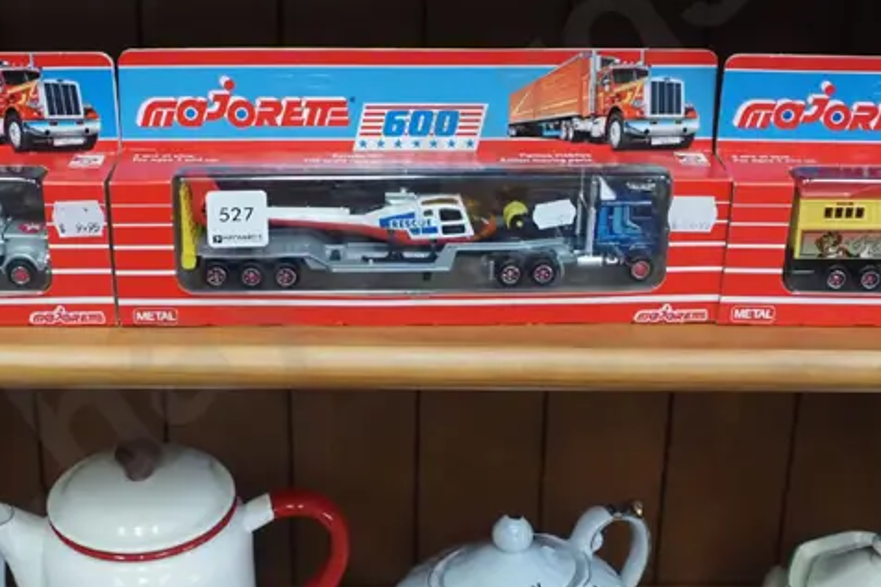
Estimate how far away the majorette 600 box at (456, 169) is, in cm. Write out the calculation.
Opposite edges: (107, 188), (729, 184)
Real span ~ 25.6 cm
Apparent span = sqrt((729 - 107)**2 + (188 - 184)**2) = 622 px
Focal length ~ 1310 px
Depth = focal length * real span / apparent span = 1310 * 25.6 / 622 = 53.9 cm
